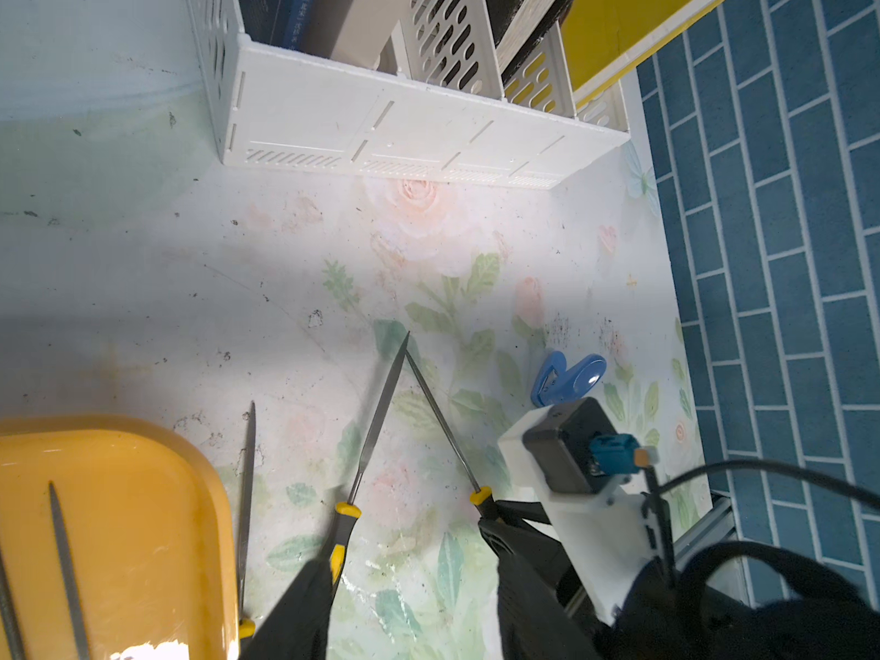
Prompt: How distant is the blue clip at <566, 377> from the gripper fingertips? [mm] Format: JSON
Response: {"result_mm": 285}

